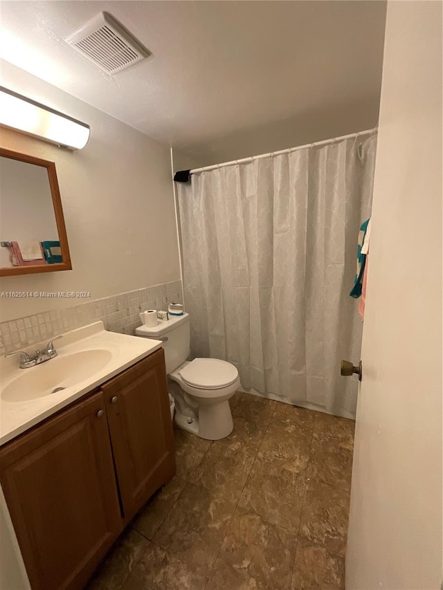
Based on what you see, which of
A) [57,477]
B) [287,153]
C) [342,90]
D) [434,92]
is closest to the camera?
[434,92]

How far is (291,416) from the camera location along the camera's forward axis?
6.06 feet

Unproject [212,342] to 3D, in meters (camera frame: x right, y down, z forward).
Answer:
(-0.08, 0.44, 2.18)

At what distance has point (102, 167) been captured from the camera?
145 centimetres

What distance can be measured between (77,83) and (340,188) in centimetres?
156

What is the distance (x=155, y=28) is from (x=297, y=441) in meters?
2.28

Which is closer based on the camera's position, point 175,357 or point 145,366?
point 145,366

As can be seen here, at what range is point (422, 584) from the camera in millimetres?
252

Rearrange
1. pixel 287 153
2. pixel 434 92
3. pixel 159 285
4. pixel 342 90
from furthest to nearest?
1. pixel 159 285
2. pixel 287 153
3. pixel 342 90
4. pixel 434 92

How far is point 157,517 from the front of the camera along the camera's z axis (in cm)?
119

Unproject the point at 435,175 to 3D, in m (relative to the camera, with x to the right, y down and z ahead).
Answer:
(0.22, -0.12, 0.25)

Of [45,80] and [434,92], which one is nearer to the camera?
[434,92]

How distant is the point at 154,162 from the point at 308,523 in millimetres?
2418

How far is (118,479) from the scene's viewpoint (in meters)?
1.02

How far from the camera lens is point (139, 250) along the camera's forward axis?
5.69 ft

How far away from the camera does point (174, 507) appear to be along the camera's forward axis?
1233mm

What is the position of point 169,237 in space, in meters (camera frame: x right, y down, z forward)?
(-0.45, -0.49, 2.02)

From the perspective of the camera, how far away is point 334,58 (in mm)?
1112

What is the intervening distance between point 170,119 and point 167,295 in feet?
4.11

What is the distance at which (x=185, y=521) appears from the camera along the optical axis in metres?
1.17

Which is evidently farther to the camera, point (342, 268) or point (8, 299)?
point (342, 268)

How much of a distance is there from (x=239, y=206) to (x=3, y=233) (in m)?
1.41

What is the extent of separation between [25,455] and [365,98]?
232 cm
